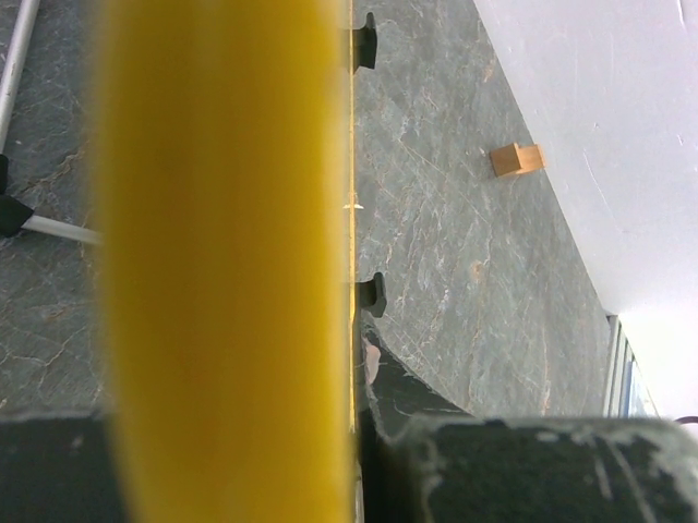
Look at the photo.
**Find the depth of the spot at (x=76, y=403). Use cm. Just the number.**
14.9

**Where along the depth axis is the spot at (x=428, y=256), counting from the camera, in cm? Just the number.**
32.4

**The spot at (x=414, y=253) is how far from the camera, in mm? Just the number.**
313

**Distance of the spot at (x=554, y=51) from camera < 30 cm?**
no

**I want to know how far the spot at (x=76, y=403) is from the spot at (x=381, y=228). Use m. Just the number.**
0.189

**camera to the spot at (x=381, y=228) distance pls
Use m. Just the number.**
0.291

